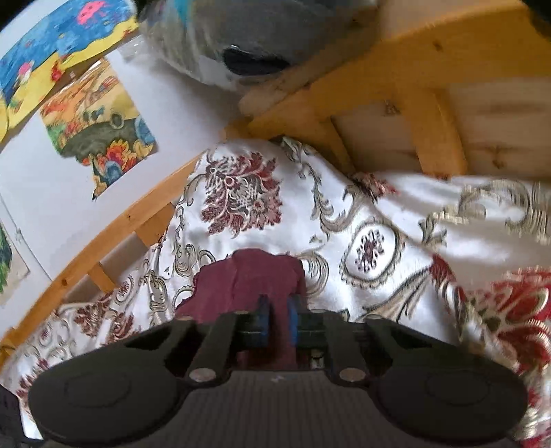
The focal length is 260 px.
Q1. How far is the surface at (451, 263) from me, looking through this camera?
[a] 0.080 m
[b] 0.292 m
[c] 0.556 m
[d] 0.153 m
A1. d

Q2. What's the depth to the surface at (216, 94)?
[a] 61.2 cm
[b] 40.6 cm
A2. a

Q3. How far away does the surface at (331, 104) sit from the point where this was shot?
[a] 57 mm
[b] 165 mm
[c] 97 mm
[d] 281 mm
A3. d

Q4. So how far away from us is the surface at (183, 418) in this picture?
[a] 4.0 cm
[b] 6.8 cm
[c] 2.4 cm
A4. a

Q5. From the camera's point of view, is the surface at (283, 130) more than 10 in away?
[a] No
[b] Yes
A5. b

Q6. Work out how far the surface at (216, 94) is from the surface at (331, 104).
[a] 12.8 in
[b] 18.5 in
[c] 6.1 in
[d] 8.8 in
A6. b

